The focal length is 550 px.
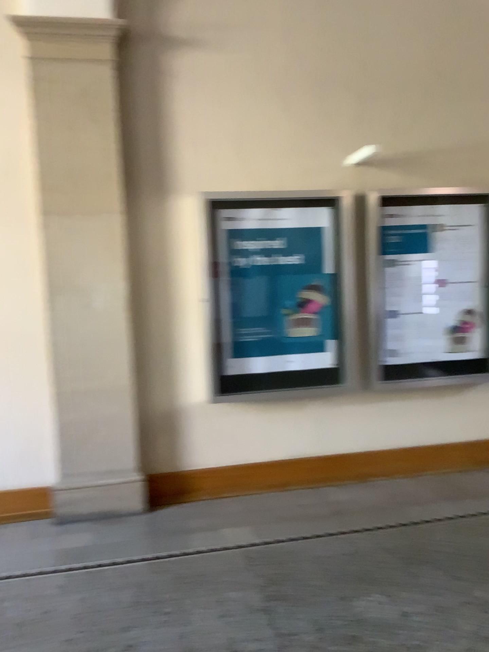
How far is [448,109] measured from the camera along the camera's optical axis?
166 inches

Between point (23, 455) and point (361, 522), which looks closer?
point (361, 522)

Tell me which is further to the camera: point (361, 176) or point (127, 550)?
point (361, 176)

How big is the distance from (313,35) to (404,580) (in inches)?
142

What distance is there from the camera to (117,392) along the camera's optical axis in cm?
376

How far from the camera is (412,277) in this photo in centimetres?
419

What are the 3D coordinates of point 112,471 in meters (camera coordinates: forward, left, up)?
(3.76, 0.90, -1.05)

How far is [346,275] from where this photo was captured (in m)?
4.13

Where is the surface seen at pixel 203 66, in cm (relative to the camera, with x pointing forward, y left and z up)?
(381, 28, 177)

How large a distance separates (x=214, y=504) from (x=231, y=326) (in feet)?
4.16

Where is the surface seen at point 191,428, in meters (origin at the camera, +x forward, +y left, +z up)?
(4.00, 0.38, -0.80)

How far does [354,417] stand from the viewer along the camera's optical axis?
14.0 ft

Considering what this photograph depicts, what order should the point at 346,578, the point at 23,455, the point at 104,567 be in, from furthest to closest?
the point at 23,455, the point at 104,567, the point at 346,578

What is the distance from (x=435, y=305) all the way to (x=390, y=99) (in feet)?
5.28

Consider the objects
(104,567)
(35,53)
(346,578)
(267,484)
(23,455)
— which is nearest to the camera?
(346,578)

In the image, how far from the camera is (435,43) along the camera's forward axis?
4.17 m

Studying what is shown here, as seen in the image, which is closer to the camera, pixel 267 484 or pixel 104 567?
pixel 104 567

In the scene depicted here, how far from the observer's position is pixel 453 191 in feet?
13.6

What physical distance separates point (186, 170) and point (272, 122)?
2.40 feet

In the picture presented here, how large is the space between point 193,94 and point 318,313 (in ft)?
5.90

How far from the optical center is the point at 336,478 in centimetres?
421

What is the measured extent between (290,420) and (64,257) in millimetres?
2024

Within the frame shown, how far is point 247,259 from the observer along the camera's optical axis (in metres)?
3.91
